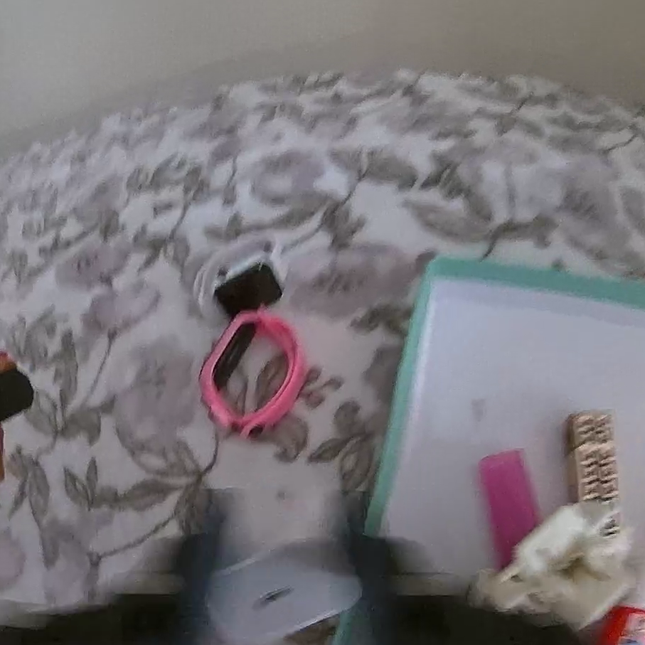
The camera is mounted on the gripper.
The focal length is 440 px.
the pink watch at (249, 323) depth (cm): 22.9
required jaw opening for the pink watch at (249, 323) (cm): 5.0
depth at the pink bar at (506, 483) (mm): 157
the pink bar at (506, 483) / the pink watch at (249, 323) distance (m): 0.148
